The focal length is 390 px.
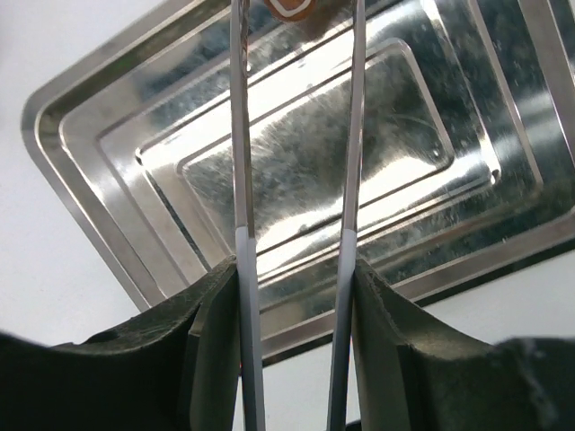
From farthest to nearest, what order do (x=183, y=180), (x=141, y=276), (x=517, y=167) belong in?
(x=141, y=276) > (x=183, y=180) > (x=517, y=167)

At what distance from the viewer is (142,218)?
0.989 ft

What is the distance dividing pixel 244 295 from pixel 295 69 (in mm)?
174

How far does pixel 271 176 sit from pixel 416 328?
0.669ft

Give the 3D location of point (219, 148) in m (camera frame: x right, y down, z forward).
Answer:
(-0.046, -0.046, 0.273)

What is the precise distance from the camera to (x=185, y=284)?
12.34 inches

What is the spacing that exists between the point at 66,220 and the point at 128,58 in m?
0.138

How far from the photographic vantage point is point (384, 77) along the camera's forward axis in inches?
9.48

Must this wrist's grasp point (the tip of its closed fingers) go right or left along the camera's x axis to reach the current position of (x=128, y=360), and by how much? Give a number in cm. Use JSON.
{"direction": "left", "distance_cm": 2.5}

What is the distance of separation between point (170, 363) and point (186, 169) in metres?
0.231

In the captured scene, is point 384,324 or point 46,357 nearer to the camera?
point 46,357

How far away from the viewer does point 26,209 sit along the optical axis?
0.316 m

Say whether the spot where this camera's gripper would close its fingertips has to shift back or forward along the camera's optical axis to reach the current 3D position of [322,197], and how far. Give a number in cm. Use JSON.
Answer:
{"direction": "forward", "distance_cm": 12.3}

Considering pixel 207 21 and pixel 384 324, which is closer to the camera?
pixel 384 324

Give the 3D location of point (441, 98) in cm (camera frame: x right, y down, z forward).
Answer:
(9.7, -7.3, 23.9)

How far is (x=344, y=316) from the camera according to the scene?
120 millimetres

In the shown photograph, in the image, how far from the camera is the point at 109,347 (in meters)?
0.063

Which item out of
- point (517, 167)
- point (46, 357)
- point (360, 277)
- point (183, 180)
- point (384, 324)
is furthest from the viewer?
point (183, 180)

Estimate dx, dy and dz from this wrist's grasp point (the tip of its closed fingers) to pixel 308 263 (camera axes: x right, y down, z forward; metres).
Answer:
(0.011, 0.018, 0.141)

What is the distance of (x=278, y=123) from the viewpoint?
10.28 inches

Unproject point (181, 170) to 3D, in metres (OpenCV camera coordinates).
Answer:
(-0.075, -0.032, 0.283)

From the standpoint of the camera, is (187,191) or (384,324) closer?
(384,324)

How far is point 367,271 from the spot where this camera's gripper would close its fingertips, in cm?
3.5

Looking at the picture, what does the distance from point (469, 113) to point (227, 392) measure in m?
0.219

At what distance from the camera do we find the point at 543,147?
236mm

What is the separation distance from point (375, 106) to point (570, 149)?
12.6cm

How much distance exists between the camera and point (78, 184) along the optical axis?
297 millimetres
